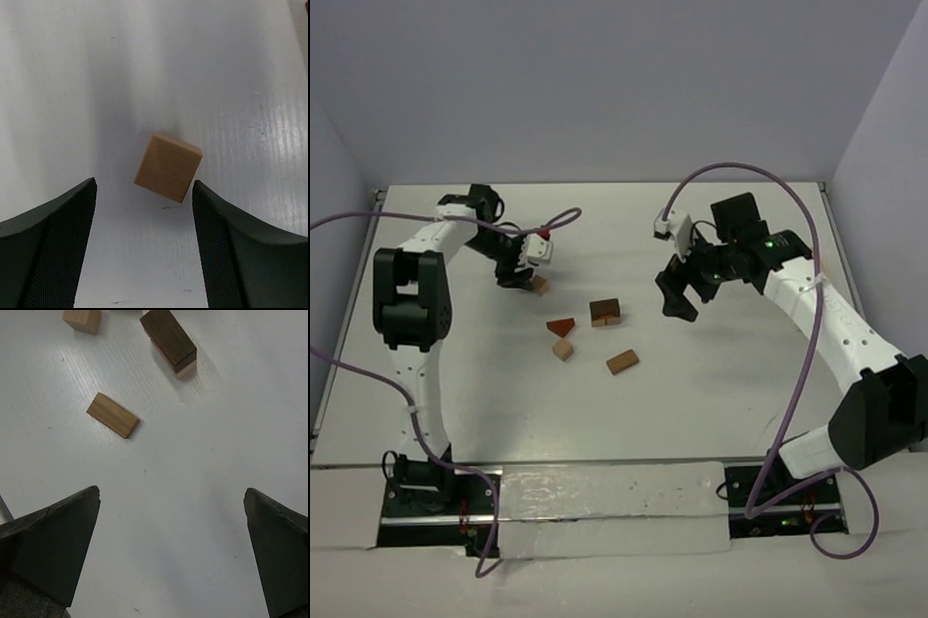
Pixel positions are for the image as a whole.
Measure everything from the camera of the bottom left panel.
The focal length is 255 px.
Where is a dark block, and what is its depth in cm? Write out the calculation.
Location: (168, 337)
Edges: (159, 348), (183, 330)
Size in the image = √((183 - 159)² + (348 - 330)²) = 30 px
Actual size ≈ 3.0 cm
Distance from the camera = focal length · actual size / size in the image = 255 · 3.0 / 30 = 25.5 cm
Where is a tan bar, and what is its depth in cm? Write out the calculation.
Location: (113, 415)
Edges: (92, 401), (134, 430)
Size in the image = √((134 - 92)² + (430 - 401)²) = 51 px
Actual size ≈ 6.1 cm
Distance from the camera = focal length · actual size / size in the image = 255 · 6.1 / 51 = 30.5 cm
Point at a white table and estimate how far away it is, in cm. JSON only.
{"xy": [278, 405], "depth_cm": 31.2}
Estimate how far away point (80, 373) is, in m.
0.322
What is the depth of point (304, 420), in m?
0.312
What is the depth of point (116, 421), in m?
0.311
